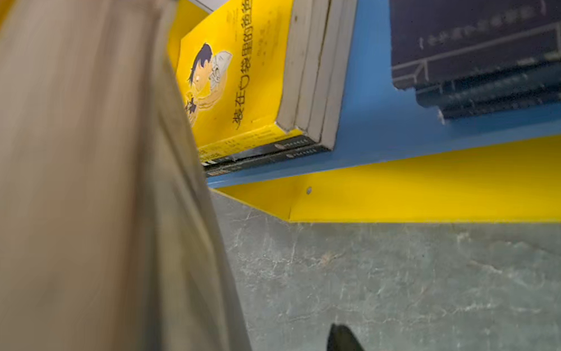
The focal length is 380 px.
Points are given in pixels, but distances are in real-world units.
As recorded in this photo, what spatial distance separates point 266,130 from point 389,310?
0.703 feet

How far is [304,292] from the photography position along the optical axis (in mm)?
471

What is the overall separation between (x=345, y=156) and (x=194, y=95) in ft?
0.609

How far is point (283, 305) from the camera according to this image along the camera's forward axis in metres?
0.494

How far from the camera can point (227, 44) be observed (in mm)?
349

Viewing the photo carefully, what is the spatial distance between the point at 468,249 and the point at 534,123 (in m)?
0.178

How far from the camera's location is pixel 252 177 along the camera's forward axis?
364 mm

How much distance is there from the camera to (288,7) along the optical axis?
0.273m

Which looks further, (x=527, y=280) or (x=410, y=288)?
(x=410, y=288)

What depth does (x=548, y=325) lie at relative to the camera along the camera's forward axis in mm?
284

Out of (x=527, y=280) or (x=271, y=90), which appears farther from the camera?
(x=527, y=280)

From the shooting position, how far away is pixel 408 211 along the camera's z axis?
15.09 inches

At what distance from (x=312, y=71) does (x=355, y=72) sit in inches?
1.45

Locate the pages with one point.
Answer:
[66, 213]

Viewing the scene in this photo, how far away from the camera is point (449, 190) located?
356mm

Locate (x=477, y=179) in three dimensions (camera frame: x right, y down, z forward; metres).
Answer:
(0.166, 0.001, 0.340)

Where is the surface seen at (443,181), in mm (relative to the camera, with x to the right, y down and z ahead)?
(147, 3, 363)

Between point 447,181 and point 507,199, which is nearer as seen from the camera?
point 507,199
